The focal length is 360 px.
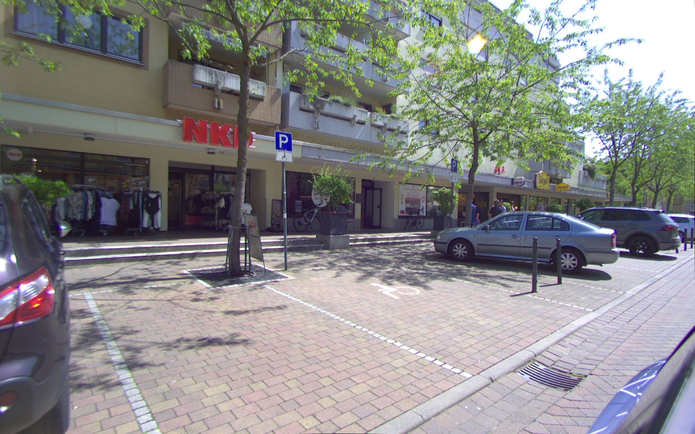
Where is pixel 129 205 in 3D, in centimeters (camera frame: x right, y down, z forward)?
(-586, -19, 987)

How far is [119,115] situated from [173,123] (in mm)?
1221

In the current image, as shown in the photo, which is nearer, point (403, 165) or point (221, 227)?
point (221, 227)

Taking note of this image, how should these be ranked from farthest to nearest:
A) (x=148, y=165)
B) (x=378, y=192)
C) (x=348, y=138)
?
(x=378, y=192) → (x=348, y=138) → (x=148, y=165)

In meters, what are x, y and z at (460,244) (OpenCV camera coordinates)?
(3.24, 0.84, 9.86)

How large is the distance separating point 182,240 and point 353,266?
4.84m

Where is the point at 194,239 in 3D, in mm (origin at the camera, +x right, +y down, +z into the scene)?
(-4219, 720, 10189)

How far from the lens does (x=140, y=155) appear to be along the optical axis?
11008mm

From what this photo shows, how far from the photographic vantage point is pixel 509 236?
9233 mm

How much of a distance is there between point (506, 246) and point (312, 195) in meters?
8.09

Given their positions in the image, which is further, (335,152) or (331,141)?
(331,141)

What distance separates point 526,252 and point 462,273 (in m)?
2.21

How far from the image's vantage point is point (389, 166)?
1494cm

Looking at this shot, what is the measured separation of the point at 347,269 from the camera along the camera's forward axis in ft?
26.2

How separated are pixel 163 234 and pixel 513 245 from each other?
393 inches

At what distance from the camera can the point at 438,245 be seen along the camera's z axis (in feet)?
33.4

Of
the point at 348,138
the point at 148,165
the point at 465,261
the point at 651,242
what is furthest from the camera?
the point at 348,138

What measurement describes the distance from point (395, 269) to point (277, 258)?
3.00m

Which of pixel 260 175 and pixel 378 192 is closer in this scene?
pixel 260 175

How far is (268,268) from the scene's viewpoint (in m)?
7.83

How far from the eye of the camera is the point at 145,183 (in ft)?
34.4

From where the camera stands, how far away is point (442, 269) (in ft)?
28.0

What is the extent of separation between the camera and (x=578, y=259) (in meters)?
8.53
